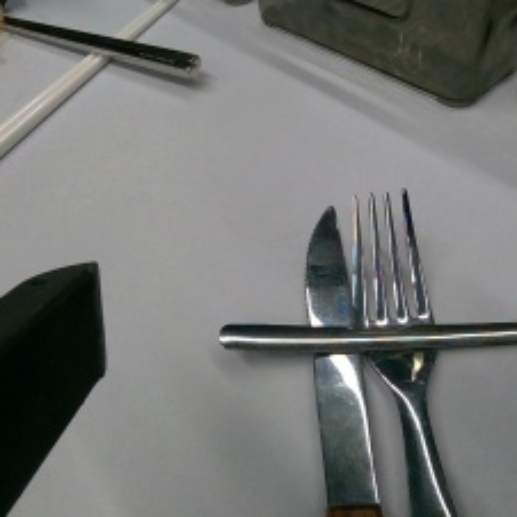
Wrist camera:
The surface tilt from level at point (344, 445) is 4 degrees.
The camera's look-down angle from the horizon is 50 degrees.
